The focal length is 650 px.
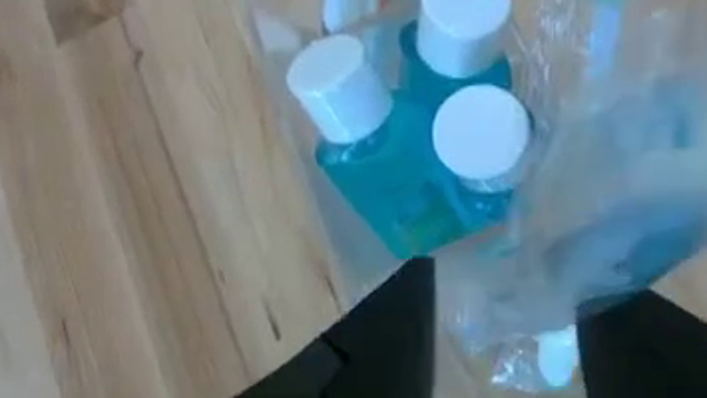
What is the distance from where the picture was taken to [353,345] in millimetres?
74

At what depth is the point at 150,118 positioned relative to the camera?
11.38 inches

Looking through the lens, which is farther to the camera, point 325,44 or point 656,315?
point 325,44

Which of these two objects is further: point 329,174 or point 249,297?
point 249,297

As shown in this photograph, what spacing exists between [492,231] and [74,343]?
0.20 metres

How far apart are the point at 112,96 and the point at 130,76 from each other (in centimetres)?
1.2

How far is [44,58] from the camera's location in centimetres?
31.0

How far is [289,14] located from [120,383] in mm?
165

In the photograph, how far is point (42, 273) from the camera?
0.959ft

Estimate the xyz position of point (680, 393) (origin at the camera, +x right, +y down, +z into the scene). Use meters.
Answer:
(0.034, 0.020, 0.063)

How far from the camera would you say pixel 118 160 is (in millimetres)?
290

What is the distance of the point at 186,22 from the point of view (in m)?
0.29

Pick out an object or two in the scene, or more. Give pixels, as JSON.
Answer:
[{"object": "crumpled clear packet", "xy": [646, 192]}]

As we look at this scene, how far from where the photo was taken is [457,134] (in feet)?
0.49

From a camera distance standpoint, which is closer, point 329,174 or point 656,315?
point 656,315

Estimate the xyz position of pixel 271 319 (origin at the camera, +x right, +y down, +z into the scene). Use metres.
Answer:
(-0.030, 0.047, 0.259)

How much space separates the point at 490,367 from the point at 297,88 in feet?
0.41

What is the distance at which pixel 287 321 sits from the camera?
257 millimetres
